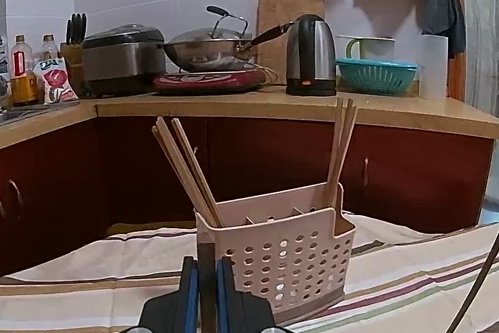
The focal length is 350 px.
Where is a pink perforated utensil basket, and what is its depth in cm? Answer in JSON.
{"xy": [288, 252], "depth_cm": 35.5}
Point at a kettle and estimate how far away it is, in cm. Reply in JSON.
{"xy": [311, 46], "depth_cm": 86.9}
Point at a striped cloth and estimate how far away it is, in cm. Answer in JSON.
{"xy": [415, 291], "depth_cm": 41.3}
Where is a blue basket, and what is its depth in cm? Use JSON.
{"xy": [365, 76], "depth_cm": 97.7}
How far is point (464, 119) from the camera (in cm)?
64.0
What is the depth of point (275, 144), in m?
0.84
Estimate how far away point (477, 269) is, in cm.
43.2
